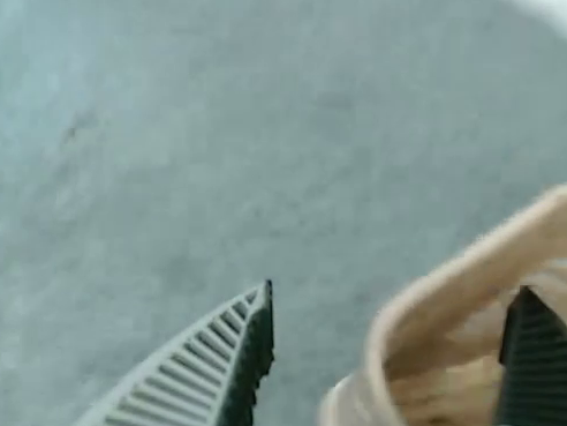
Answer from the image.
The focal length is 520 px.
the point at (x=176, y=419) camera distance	3 inches.
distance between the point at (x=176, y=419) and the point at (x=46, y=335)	6 inches.
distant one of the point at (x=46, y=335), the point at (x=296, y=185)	The point at (x=296, y=185).
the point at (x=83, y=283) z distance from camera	9 inches.
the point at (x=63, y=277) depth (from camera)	9 inches.
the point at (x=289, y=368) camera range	9 inches.
